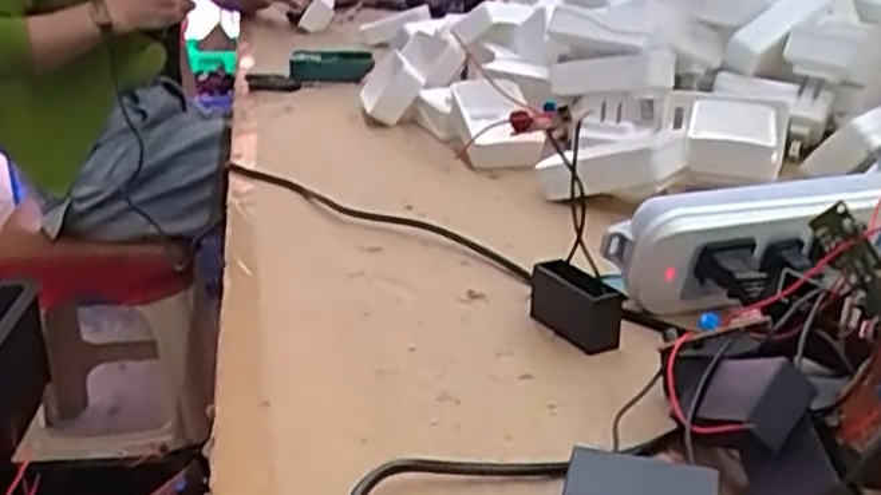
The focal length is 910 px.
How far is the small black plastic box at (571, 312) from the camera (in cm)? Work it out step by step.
Edge pixels: (530, 280), (620, 334)
Actual span ~ 4.9 cm
Apparent span = sqrt((620 - 530)**2 + (334 - 280)**2) = 105 px
Depth = focal length * actual span / apparent span = 910 * 4.9 / 105 = 42.5 cm
